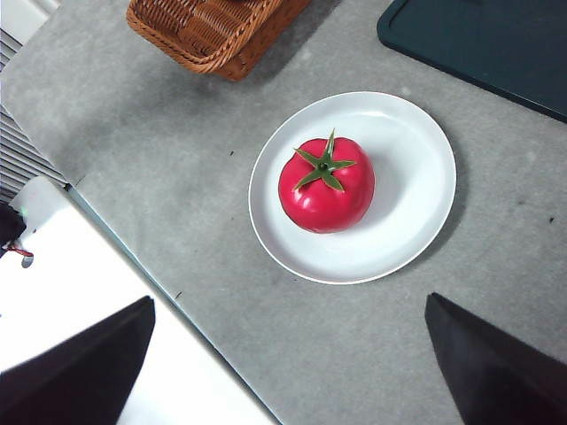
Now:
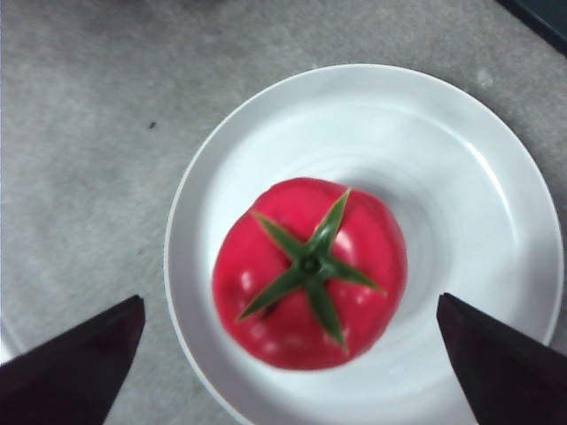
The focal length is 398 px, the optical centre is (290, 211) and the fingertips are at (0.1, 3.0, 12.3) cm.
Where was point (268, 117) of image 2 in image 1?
[296, 130]
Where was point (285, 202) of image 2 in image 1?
[308, 145]
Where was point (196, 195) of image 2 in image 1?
[261, 176]
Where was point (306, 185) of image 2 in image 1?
[317, 139]
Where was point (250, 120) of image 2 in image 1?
[287, 133]
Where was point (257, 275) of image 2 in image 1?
[299, 176]
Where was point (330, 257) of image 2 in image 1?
[332, 162]
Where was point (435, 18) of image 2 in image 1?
[376, 69]
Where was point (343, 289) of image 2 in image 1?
[340, 172]
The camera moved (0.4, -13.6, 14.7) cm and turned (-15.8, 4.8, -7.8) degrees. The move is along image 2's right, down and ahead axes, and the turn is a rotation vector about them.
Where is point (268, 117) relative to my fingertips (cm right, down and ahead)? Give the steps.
Match in image 1: (296, 130)
Lens distortion: small
Corrected for the turn = (296, 130) rotated by (15.8, -4.8, 7.8) degrees = (282, 5)
Shift in y = 5 - 117 = -112 px
Pixels from centre = 5 - 211 = -206 px
Depth = (focal length * move down - pixels from centre * move ahead) / shift = (398 * (-13.6) - (-206) * 14.7) / (-112) = (-5412.8 - (-3028.2)) / (-112) = -2384.6 / (-112) = 21.3 cm
Right of the camera = (x - centre x) * depth / focal length = (268 - 290) * 21.3 / 398 = -1.2 cm
Down from the camera = (y - centre y) * depth / focal length = (117 - 211) * 21.3 / 398 = -5.0 cm
Offset = (right, down, depth) - fingertips = (-1.2, -5.0, 21.3) - (0.1, 3.0, 12.3) = (-1.3, -8.0, 9.0) cm
Would the fingertips close on that exact spot? no
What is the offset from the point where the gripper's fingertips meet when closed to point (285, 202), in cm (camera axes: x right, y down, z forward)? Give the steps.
Match in image 1: (308, 145)
Lens distortion: small
Corrected for the turn = (308, 145) rotated by (15.8, -4.8, 7.8) degrees = (292, 25)
Shift in y = 25 - 202 = -177 px
Pixels from centre = 25 - 211 = -186 px
Depth = (focal length * move down - pixels from centre * move ahead) / shift = (398 * (-13.6) - (-186) * 14.7) / (-177) = (-5412.8 - (-2734.2)) / (-177) = -2678.6 / (-177) = 15.1 cm
Right of the camera = (x - centre x) * depth / focal length = (285 - 290) * 15.1 / 398 = -0.2 cm
Down from the camera = (y - centre y) * depth / focal length = (202 - 211) * 15.1 / 398 = -0.3 cm
Offset = (right, down, depth) - fingertips = (-0.2, -0.3, 15.1) - (0.1, 3.0, 12.3) = (-0.3, -3.3, 2.8) cm
Would the fingertips close on that exact spot? no
